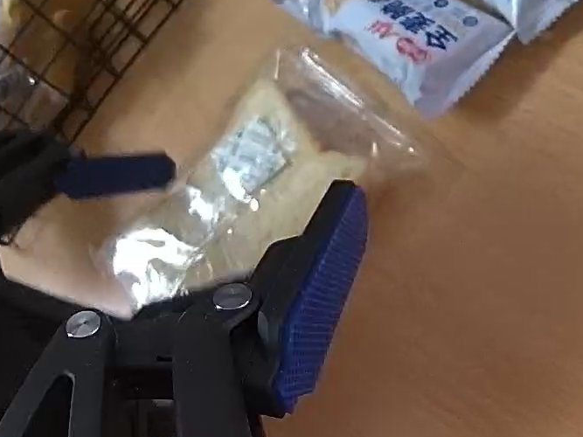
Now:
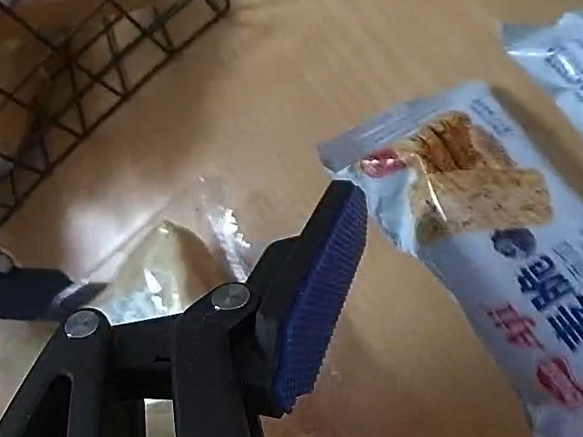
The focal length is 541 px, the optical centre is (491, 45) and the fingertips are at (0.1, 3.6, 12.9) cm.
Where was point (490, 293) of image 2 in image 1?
[366, 19]
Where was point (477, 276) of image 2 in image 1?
[358, 15]
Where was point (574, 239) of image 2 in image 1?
out of view
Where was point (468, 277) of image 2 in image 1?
[356, 18]
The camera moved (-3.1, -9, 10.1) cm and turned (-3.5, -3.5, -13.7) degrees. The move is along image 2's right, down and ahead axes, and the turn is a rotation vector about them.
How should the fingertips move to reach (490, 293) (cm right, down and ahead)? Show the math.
Match in image 1: (366, 19)
Lens distortion: large, but it has little effect on this depth
Without the rotation = (366, 19) rotated by (3.5, 3.5, 13.7) degrees = (413, -38)
Parallax in y = -38 - 293 = -331 px
Pixels from centre = -38 - 45 = -83 px
Depth = (focal length * move down - pixels from centre * move ahead) / parallax = (541 * (-9) - (-83) * 10.1) / (-331) = (-4869 - (-838.3)) / (-331) = -4030.7 / (-331) = 12.2 cm
Right of the camera ≈ 0.0 cm
Down from the camera ≈ 6.0 cm
From the fingertips = (right, down, depth) - fingertips = (0.0, 6.0, 12.2) - (0.1, 3.6, 12.9) = (-0.1, 2.4, -0.7) cm
Between the fingers? no
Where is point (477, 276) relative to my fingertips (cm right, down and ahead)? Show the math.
Match in image 1: (358, 15)
Lens distortion: large, but it has little effect on this depth
Without the rotation = (358, 15) rotated by (3.5, 3.5, 13.7) degrees = (406, -44)
Parallax in y = -44 - 276 = -320 px
Pixels from centre = -44 - 45 = -89 px
Depth = (focal length * move down - pixels from centre * move ahead) / parallax = (541 * (-9) - (-89) * 10.1) / (-320) = (-4869 - (-898.9)) / (-320) = -3970.1 / (-320) = 12.4 cm
Right of the camera ≈ -0.3 cm
Down from the camera ≈ 5.7 cm
From the fingertips = (right, down, depth) - fingertips = (-0.3, 5.7, 12.4) - (0.1, 3.6, 12.9) = (-0.4, 2.1, -0.5) cm
Between the fingers? no
